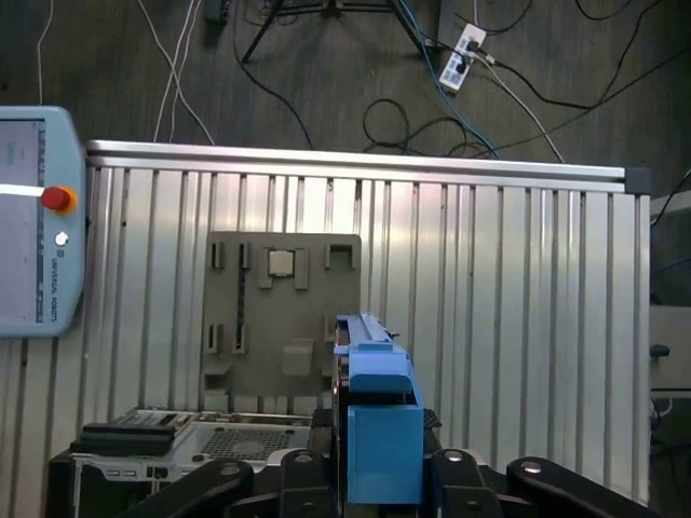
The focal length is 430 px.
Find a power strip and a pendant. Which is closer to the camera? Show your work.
Power strip: at (459, 59), depth: about 145.5 cm
Pendant: at (38, 221), depth: about 54.2 cm
Comparison: 54.2 < 145.5
Answer: pendant
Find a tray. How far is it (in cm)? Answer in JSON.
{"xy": [314, 303], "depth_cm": 57.2}
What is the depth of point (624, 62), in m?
1.492
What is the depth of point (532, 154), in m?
1.464
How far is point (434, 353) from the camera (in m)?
0.585
